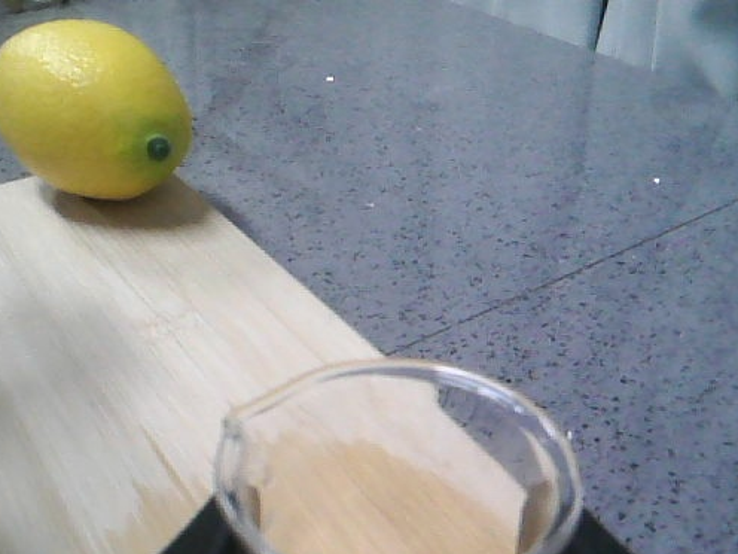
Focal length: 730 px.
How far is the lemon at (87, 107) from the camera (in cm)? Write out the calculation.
Real size ≈ 6.3 cm
Edge pixels: (22, 163), (152, 53)
Apparent size = √((152 − 22)² + (163 − 53)²) = 170 px
Distance = focal length × real size ÷ apparent size = 730 × 6.3 ÷ 170 = 27.1 cm
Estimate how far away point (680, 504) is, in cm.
20.6
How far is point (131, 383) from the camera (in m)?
0.21
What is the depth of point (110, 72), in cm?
25.6
